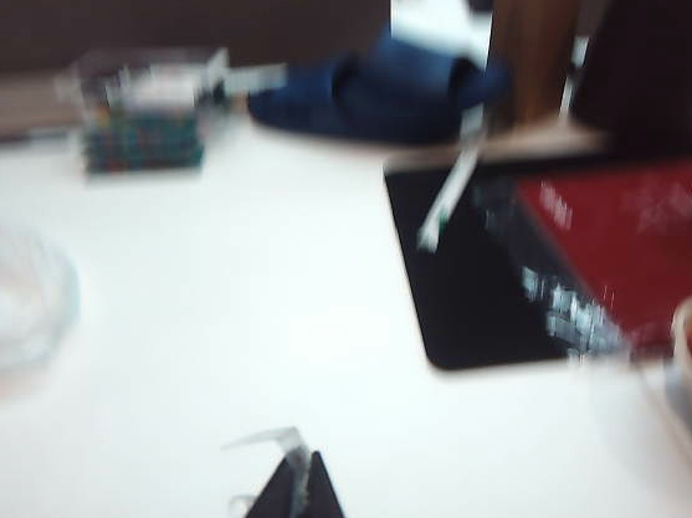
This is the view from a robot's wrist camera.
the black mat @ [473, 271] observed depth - 0.458 m.
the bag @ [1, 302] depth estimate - 0.479 m.
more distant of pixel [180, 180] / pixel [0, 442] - Pixel [180, 180].
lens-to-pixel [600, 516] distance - 0.309 m.
